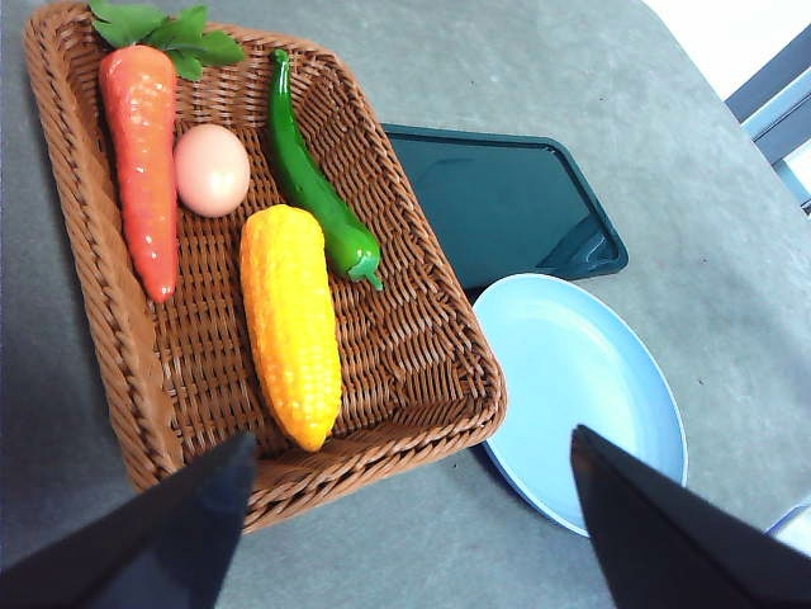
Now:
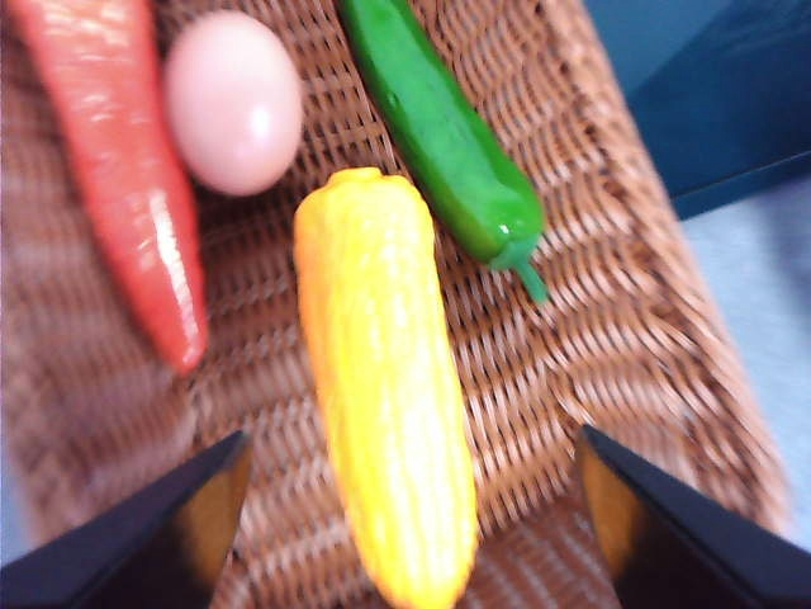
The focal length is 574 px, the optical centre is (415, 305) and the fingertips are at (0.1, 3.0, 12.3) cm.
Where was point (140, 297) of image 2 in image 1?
[142, 251]
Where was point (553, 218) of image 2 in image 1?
[385, 260]
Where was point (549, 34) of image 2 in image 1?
[383, 170]
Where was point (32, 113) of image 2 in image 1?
[98, 146]
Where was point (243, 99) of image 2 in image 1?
[221, 164]
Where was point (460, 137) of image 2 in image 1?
[336, 209]
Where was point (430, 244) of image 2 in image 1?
[323, 243]
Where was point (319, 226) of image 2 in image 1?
[264, 223]
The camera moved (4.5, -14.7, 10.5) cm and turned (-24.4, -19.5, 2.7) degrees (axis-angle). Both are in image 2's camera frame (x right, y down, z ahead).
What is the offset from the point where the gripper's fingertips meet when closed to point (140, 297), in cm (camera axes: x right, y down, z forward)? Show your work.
Match in image 1: (142, 251)
Lens distortion: small
Without the rotation = (142, 251) rotated by (24.4, 19.5, -2.7) degrees = (330, 5)
Disparity in y = 5 - 297 = -292 px
Pixels from centre = 5 - 305 = -300 px
Depth = (focal length * move down - pixels from centre * move ahead) / disparity = (574 * (-14.7) - (-300) * 10.5) / (-292) = (-8437.8 - (-3150)) / (-292) = -5287.8 / (-292) = 18.1 cm
Right of the camera = (x - centre x) * depth / focal length = (140 - 415) * 18.1 / 574 = -8.7 cm
Down from the camera = (y - centre y) * depth / focal length = (297 - 305) * 18.1 / 574 = -0.3 cm
Offset = (right, down, depth) - fingertips = (-8.7, -0.3, 18.1) - (0.1, 3.0, 12.3) = (-8.8, -3.3, 5.8) cm
Between the fingers? no
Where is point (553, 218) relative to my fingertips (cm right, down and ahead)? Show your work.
Match in image 1: (385, 260)
Lens distortion: small
Without the rotation = (385, 260) rotated by (24.4, 19.5, -2.7) degrees = (589, -26)
Disparity in y = -26 - 218 = -244 px
Pixels from centre = -26 - 305 = -331 px
Depth = (focal length * move down - pixels from centre * move ahead) / disparity = (574 * (-14.7) - (-331) * 10.5) / (-244) = (-8437.8 - (-3475.5)) / (-244) = -4962.3 / (-244) = 20.3 cm
Right of the camera = (x - centre x) * depth / focal length = (553 - 415) * 20.3 / 574 = 4.9 cm
Down from the camera = (y - centre y) * depth / focal length = (218 - 305) * 20.3 / 574 = -3.1 cm
Offset = (right, down, depth) - fingertips = (4.9, -3.1, 20.3) - (0.1, 3.0, 12.3) = (4.8, -6.1, 8.0) cm
Between the fingers? no
